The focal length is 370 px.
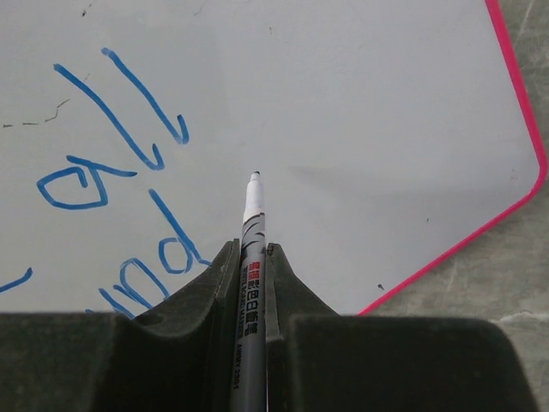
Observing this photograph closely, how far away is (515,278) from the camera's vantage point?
289 mm

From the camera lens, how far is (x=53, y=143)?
0.181m

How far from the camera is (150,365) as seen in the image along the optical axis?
0.044m

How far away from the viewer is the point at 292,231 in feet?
0.803

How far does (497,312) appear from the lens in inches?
11.30

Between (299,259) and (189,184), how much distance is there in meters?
0.095

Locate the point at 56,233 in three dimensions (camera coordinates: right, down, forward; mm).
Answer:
(-126, 16, 211)

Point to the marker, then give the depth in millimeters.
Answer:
[252,233], 143 millimeters

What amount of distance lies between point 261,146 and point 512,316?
9.23 inches

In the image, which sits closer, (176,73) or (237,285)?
(237,285)

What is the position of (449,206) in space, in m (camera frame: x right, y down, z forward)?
(0.125, 0.000, 0.266)

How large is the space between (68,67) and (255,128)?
0.300 ft

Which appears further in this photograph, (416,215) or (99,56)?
(416,215)

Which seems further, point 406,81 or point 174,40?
point 406,81

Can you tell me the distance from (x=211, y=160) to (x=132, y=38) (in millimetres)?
71

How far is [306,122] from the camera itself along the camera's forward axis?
205 mm

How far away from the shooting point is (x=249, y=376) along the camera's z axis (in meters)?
0.084

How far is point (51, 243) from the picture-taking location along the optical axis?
0.214 meters
